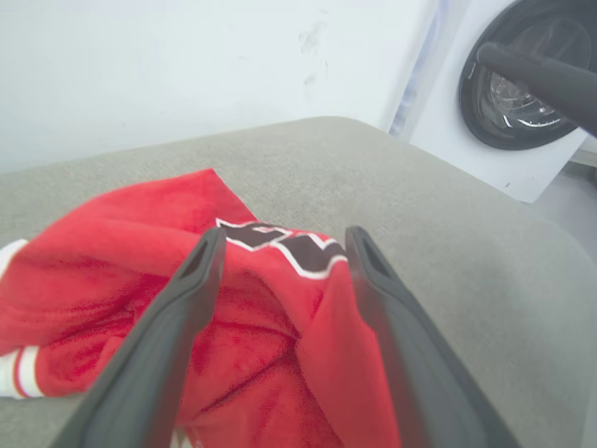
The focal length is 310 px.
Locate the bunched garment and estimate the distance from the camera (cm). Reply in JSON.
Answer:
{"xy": [106, 236], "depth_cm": 13.8}

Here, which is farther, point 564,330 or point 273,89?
point 273,89

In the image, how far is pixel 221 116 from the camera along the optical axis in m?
0.600

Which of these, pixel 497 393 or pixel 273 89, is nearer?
pixel 497 393

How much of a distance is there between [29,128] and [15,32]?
0.125m

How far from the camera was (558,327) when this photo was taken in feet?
0.932

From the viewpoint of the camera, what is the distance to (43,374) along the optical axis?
14.1cm

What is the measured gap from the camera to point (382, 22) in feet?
2.211

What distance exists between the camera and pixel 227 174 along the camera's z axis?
13.72 inches

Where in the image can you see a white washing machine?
(512,101)

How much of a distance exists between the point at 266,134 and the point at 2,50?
35.2 centimetres

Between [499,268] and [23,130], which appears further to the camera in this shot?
[23,130]

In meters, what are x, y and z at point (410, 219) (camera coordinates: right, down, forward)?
(0.131, -0.006, 0.358)

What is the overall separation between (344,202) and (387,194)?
73 millimetres

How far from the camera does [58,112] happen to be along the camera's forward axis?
16.69 inches

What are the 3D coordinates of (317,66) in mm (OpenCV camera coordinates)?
(42, -363, 683)

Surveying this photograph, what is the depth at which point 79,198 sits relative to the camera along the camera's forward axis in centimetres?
27.3

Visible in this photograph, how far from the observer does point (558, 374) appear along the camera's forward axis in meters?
0.245

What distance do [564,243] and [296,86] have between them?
57.1 cm
